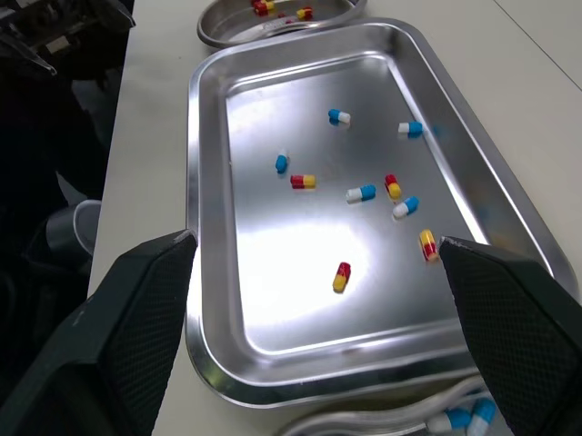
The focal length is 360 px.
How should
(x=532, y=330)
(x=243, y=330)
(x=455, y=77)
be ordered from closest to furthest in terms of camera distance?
(x=532, y=330), (x=243, y=330), (x=455, y=77)

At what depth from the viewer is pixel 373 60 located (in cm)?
33.6

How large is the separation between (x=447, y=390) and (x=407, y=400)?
2.0cm

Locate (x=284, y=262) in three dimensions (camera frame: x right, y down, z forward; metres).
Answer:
(-0.005, 0.029, 0.238)

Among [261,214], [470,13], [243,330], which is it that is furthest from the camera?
[470,13]

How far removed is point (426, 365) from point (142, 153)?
0.278m

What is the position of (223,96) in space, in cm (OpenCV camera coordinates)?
(-6.5, -11.6, 33.5)

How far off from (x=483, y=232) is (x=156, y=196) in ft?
0.789

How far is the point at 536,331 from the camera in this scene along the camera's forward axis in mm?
64

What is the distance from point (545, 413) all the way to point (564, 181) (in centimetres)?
23.7

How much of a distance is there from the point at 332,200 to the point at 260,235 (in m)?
0.058

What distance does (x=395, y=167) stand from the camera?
0.876ft

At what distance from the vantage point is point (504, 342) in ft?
0.241

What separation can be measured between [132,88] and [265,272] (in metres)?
0.266

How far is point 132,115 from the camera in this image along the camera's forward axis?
1.137 feet

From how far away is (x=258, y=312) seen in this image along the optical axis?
0.222 m

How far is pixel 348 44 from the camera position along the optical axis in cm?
33.5

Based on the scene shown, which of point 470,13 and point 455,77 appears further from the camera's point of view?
point 470,13

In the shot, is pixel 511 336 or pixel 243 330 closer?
pixel 511 336

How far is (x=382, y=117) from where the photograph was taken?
0.973 feet

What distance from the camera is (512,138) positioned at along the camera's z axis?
26.8 cm

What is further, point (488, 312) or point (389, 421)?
point (389, 421)

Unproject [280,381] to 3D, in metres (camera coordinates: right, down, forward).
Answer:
(-0.006, 0.081, 0.177)
